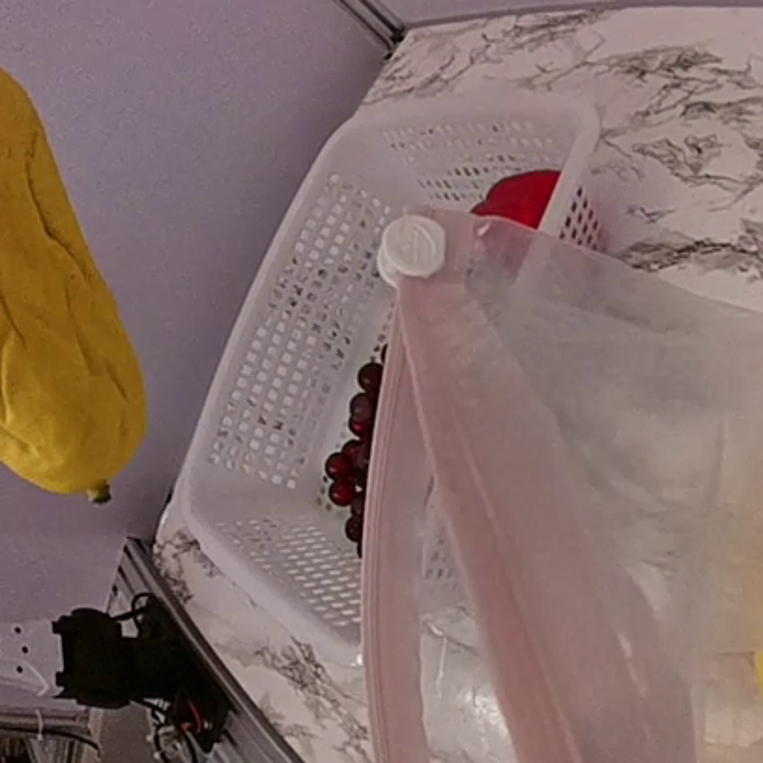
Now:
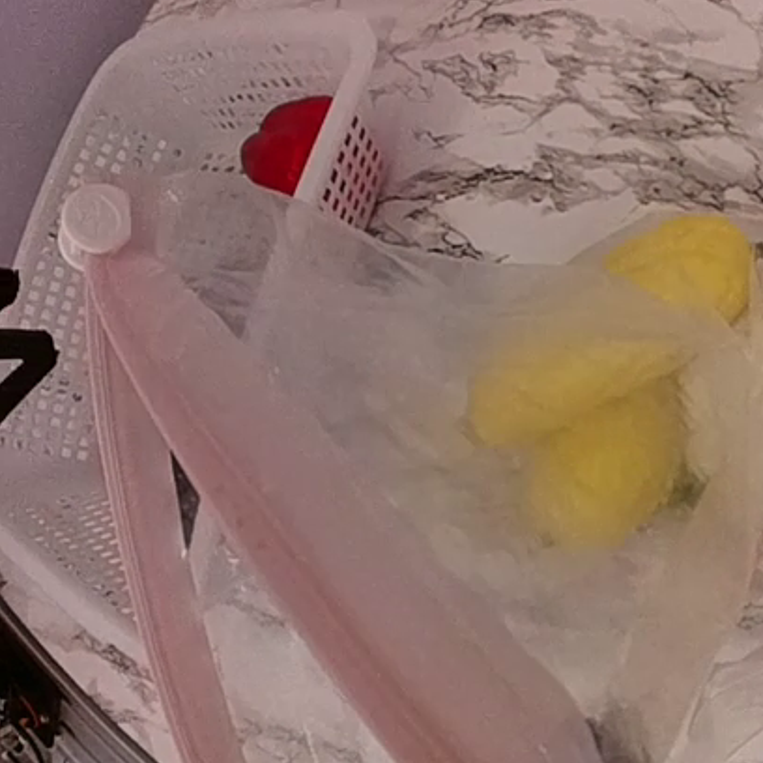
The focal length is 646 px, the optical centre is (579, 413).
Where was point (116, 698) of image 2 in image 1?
[288, 713]
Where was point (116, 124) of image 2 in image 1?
[347, 188]
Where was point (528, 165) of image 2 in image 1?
[734, 238]
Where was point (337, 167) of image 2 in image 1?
[565, 231]
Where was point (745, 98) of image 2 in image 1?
out of view
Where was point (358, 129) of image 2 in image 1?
[582, 199]
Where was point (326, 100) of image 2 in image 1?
[553, 172]
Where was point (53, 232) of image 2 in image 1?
[284, 278]
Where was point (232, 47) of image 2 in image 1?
[461, 123]
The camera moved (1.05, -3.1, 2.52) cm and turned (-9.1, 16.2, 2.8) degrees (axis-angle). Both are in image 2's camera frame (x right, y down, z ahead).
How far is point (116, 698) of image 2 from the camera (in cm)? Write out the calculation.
In image 1: (288, 713)
Lens distortion: too large to triangulate
Depth ≈ 38.2 cm
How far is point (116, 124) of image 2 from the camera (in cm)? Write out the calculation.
In image 1: (347, 188)
Lens distortion: too large to triangulate
Depth ≈ 34.6 cm
